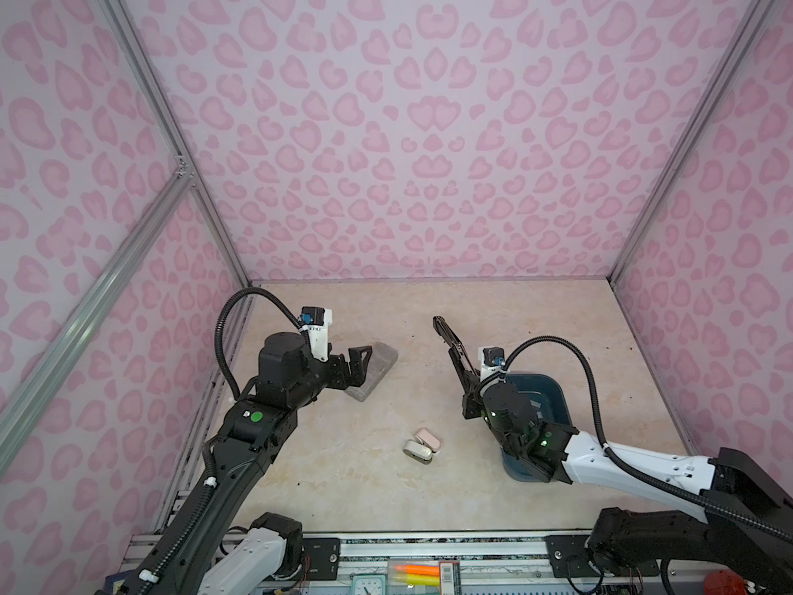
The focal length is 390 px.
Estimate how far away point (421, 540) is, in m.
0.779
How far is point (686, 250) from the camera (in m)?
0.974
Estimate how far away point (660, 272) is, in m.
1.066
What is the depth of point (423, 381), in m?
1.003
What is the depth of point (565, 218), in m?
1.108
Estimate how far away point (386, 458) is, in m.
0.880
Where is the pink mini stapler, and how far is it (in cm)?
(426, 437), 87.7 cm
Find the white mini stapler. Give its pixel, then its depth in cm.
(415, 450), 86.0 cm
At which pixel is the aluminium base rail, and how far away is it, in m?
(542, 567), 0.740 m
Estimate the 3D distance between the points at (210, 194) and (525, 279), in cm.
95.7
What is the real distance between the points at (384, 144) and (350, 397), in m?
0.630
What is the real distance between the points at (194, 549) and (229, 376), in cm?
21.1
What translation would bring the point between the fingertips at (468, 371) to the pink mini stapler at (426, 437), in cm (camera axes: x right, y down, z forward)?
-8.8, 15.8, 5.5
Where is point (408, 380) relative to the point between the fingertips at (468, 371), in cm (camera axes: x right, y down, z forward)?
-12.9, 5.2, 18.7
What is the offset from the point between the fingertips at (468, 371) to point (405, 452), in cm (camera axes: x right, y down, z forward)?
-13.5, 19.0, 5.0
